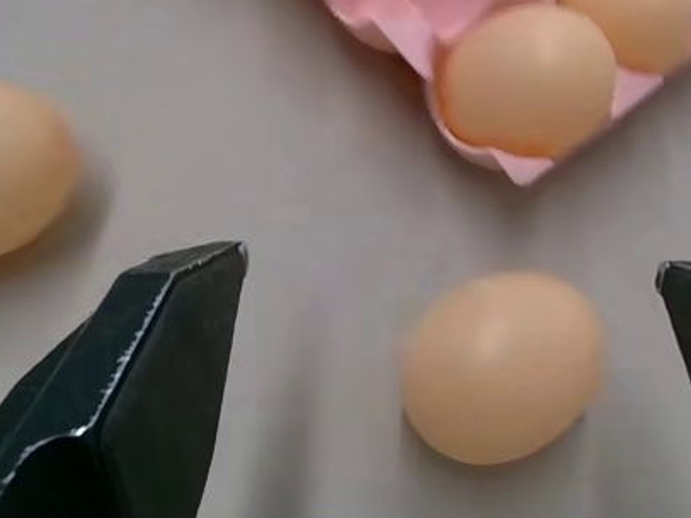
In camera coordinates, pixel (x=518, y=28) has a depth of 6.3 in.
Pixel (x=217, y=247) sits 3.9 in from the camera.
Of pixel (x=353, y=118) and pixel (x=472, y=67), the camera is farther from pixel (x=353, y=118).
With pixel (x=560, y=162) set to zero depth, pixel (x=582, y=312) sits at -2.0 in.
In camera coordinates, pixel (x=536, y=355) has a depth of 5.2 in.
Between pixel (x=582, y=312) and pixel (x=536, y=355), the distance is 0.7 in.
